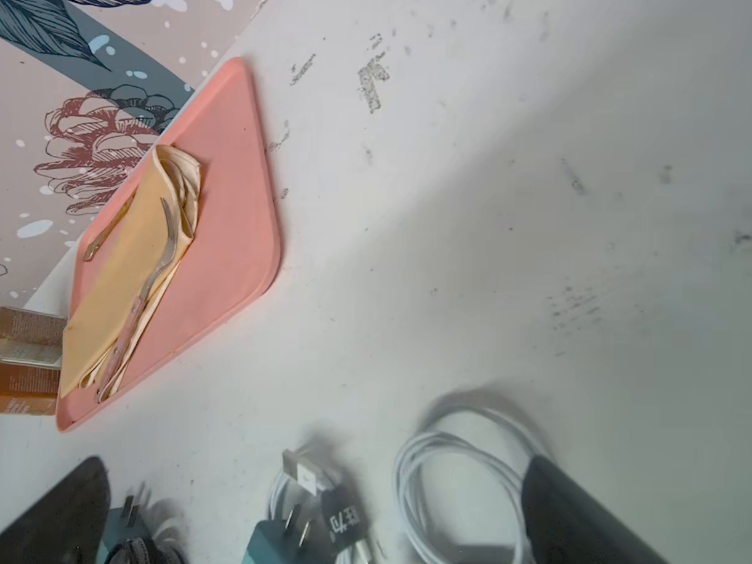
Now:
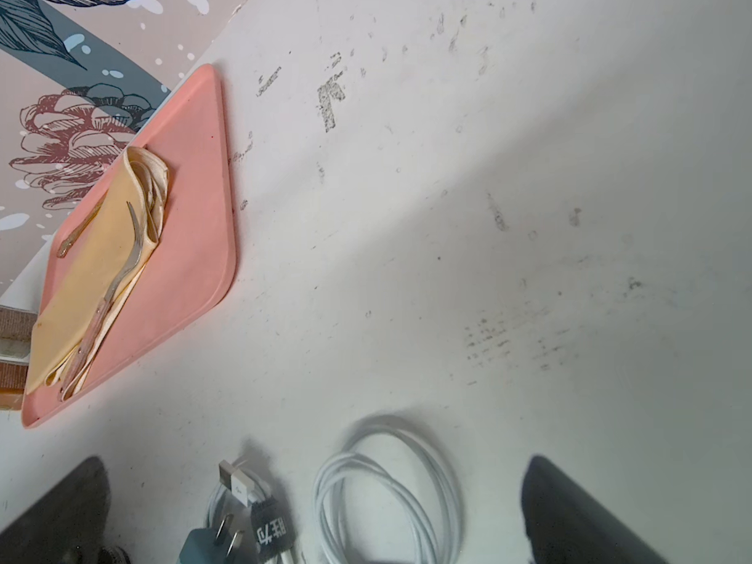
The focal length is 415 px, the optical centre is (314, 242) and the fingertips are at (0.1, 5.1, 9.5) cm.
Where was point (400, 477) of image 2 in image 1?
[495, 452]
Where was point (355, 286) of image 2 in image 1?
[416, 264]
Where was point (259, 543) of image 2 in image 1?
[333, 532]
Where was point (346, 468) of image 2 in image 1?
[430, 448]
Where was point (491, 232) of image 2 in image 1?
[568, 197]
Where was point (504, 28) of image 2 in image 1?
out of view
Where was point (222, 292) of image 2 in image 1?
[268, 282]
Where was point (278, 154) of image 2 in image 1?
[319, 140]
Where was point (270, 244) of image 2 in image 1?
[317, 230]
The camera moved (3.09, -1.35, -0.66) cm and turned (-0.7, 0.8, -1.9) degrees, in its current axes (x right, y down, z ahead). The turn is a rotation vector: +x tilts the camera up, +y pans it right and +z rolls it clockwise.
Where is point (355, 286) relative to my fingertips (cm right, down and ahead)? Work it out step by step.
Same point in image 1: (416, 264)
Lens distortion: small
Without the rotation = (416, 264) rotated by (0.7, -0.8, 1.9) degrees = (409, 262)
Parallax in x = 409 - 355 = 54 px
Pixels from centre = 409 - 314 = 95 px
Depth = (focal length * move right - pixels from centre * move ahead) / parallax = (415 * 3.09 - 95 * (-0.66)) / 54 = (1282.35 - (-62.7)) / 54 = 1345.05 / 54 = 24.9 cm
Right of the camera = (x - centre x) * depth / focal length = (355 - 314) * 24.9 / 415 = 2.5 cm
Down from the camera = (y - centre y) * depth / focal length = (286 - 242) * 24.9 / 415 = 2.6 cm
From the fingertips = (right, down, depth) - fingertips = (2.5, 2.6, 24.9) - (0.1, 5.1, 9.5) = (2.4, -2.5, 15.4) cm
Between the fingers? no
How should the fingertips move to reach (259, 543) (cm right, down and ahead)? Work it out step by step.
Same point in image 1: (333, 532)
Lens distortion: small
Without the rotation = (333, 532) rotated by (0.7, -0.8, 1.9) degrees = (318, 525)
Parallax in x = 318 - 259 = 59 px
Pixels from centre = 318 - 314 = 4 px
Depth = (focal length * move right - pixels from centre * move ahead) / parallax = (415 * 3.09 - 4 * (-0.66)) / 59 = (1282.35 - (-2.64)) / 59 = 1284.99 / 59 = 21.8 cm
Right of the camera ~ -2.9 cm
Down from the camera ~ 14.8 cm
From the fingertips = (right, down, depth) - fingertips = (-2.9, 14.8, 21.8) - (0.1, 5.1, 9.5) = (-3.0, 9.7, 12.3) cm
Between the fingers? no
